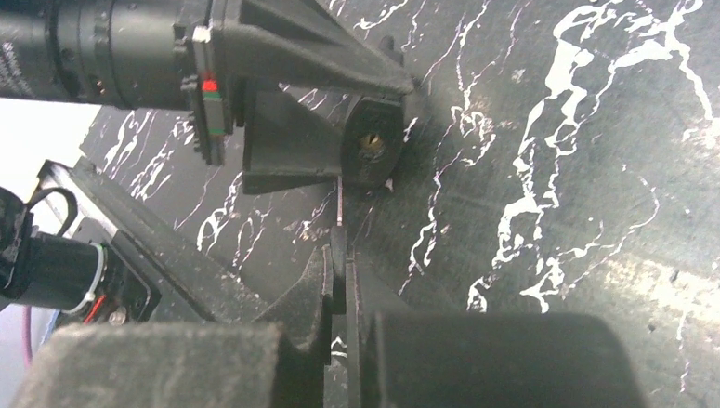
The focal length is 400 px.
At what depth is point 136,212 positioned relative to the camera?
0.384m

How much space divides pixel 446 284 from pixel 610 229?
7.1 cm

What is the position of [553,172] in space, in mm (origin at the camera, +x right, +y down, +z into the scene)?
(86, -14, 181)

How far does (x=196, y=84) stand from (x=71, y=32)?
0.064m

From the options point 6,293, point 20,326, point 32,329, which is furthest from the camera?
point 20,326

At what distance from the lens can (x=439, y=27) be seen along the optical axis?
24.9 cm

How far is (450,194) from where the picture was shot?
20.5 cm

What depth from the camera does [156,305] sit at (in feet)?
1.031

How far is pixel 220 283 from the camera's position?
0.279 meters

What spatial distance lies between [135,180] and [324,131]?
273mm

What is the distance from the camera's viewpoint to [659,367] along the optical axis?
0.139 meters

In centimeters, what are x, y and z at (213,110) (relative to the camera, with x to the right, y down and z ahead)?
(-6.5, -4.1, 17.5)

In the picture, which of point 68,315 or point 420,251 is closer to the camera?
point 420,251

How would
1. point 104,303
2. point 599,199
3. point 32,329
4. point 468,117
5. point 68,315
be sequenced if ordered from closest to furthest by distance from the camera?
1. point 599,199
2. point 468,117
3. point 104,303
4. point 68,315
5. point 32,329

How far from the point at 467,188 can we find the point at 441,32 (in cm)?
10.7

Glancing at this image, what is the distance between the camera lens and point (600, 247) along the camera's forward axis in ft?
0.528

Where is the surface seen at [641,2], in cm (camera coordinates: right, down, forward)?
(12.9, -9.2, 18.7)

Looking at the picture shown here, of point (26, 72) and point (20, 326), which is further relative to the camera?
point (20, 326)

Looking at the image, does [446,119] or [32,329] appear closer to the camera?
[446,119]

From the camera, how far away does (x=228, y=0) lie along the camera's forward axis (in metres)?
0.152

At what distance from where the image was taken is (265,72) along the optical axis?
0.161 meters

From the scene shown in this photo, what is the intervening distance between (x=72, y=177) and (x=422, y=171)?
1.670ft

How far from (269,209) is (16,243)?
0.643 feet
